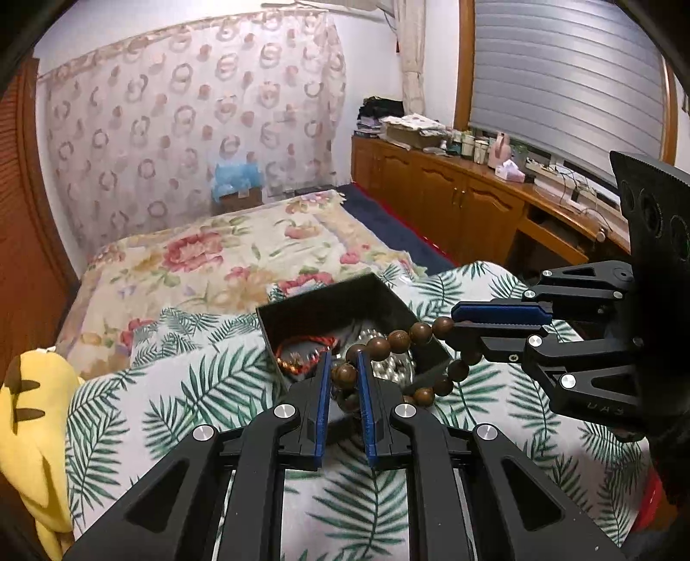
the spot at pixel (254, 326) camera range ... 63.5 cm
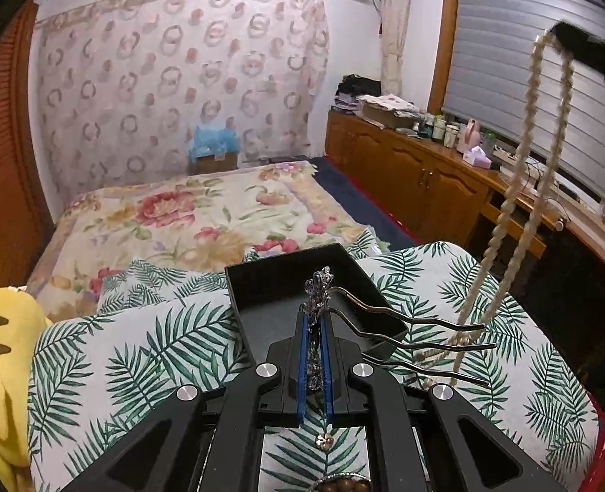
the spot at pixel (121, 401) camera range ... 16.2 cm
